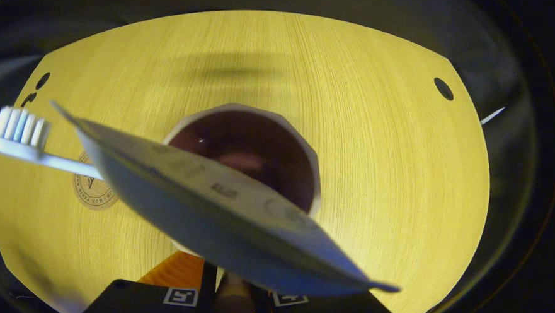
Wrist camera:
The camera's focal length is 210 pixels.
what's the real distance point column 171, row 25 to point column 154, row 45 60 mm.
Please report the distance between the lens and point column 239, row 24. 252 mm.
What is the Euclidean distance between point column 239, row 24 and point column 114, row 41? 240 mm.
